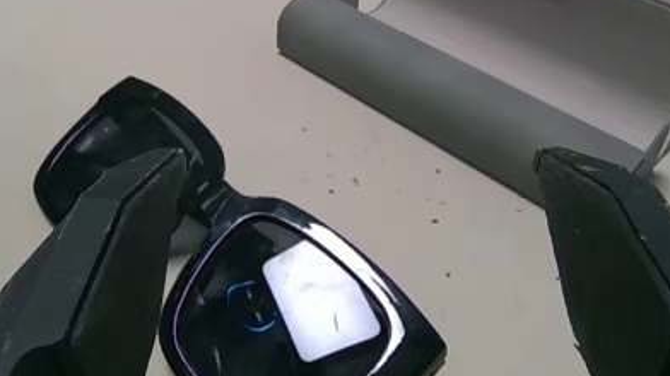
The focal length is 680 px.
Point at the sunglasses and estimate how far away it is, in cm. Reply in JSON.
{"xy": [250, 272], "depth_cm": 17.0}
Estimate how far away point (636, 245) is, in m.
0.091
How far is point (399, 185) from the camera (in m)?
0.231
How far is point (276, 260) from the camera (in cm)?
17.1
